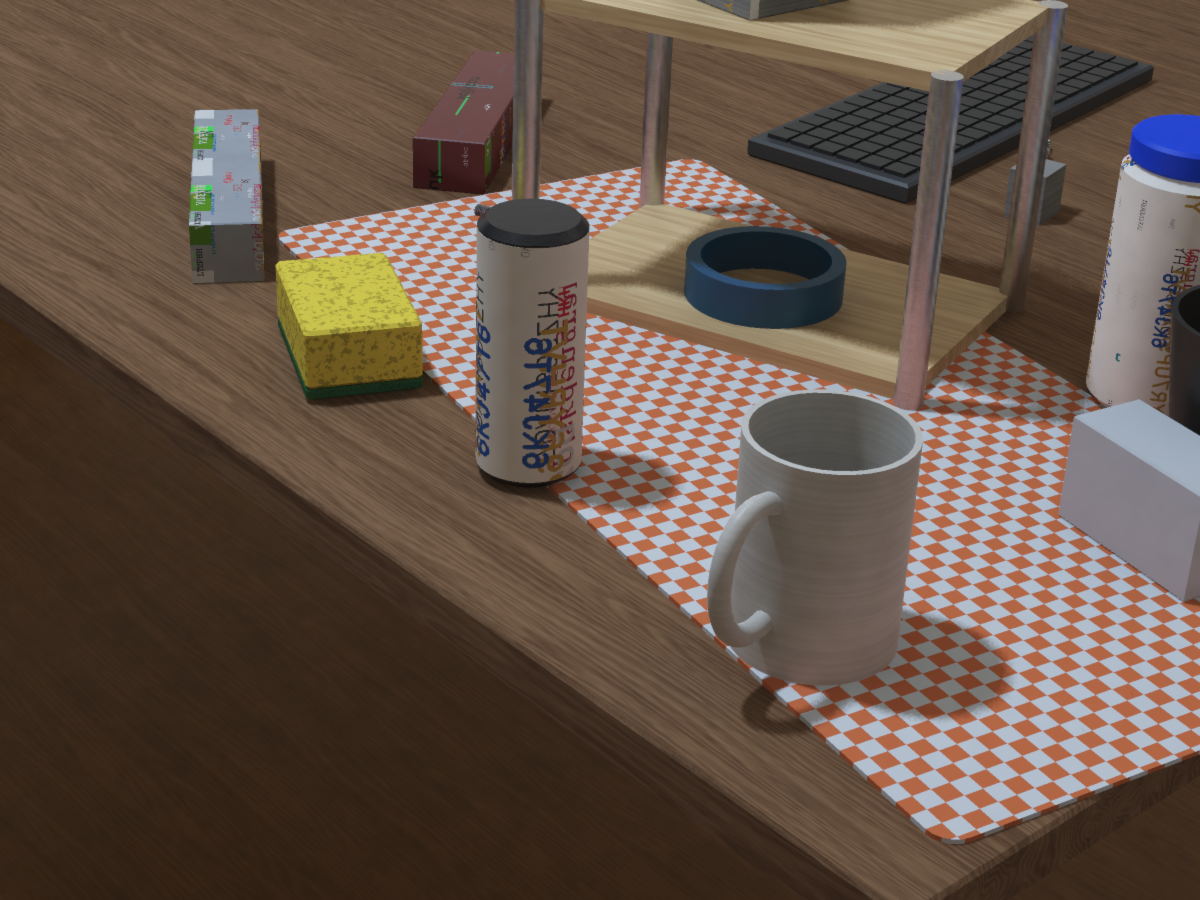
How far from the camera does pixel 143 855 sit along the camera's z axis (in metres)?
1.988

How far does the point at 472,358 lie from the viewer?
1147 millimetres

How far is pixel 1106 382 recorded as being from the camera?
1107mm

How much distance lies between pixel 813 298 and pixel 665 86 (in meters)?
0.202

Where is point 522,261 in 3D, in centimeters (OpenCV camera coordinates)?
(-3.6, -8.7, 96.1)

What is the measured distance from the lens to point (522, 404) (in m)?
0.996

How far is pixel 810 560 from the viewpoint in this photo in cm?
85.4

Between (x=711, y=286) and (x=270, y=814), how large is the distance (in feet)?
3.473

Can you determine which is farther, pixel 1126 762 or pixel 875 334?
pixel 875 334

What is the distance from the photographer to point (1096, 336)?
111.2cm

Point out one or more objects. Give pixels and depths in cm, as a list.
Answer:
- keyboard (893,120): 147.2 cm
- sponge (348,326): 108.5 cm

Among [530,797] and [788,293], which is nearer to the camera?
[788,293]

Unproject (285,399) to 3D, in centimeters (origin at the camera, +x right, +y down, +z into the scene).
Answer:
(-16.6, -2.7, 110.1)

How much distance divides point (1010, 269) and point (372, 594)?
1.322 meters

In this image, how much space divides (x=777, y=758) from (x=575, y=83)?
83.9 centimetres

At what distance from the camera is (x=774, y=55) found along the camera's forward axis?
1075 mm

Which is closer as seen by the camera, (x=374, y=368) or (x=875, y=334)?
(x=374, y=368)

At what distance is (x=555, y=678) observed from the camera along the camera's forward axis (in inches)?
35.03
